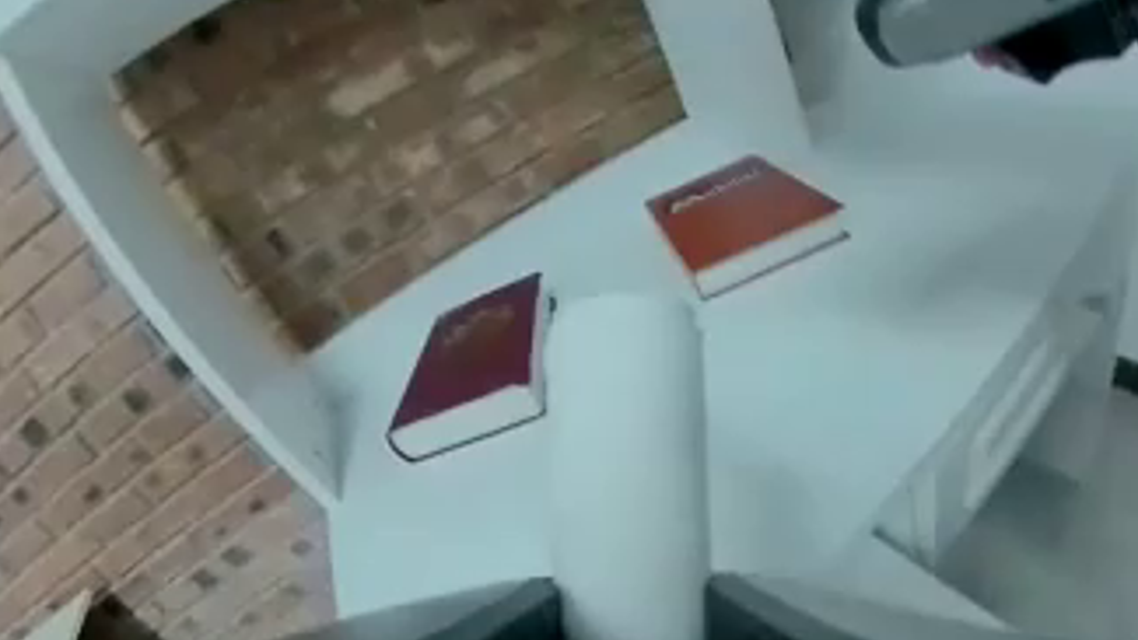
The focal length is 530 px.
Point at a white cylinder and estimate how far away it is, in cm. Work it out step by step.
Location: (625, 400)
Opposite edges: (550, 521), (704, 517)
Size in the image = sqrt((704 - 550)**2 + (521 - 517)**2) = 154 px
Physical size ~ 3.1 cm
Distance = focal length * physical size / size in the image = 530 * 3.1 / 154 = 10.7 cm
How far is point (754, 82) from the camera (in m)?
0.65
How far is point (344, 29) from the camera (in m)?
0.61
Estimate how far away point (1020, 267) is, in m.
0.37
